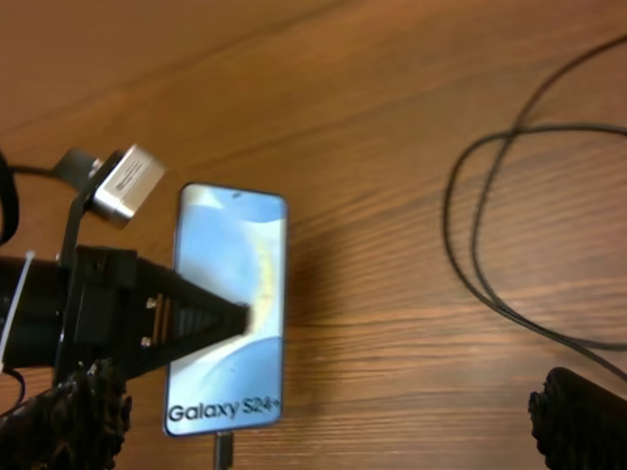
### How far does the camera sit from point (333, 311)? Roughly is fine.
Around 40 centimeters

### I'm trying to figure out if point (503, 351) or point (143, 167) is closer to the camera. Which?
Point (143, 167)

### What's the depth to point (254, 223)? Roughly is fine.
Around 29 centimeters

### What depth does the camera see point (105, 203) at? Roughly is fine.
Around 24 centimeters

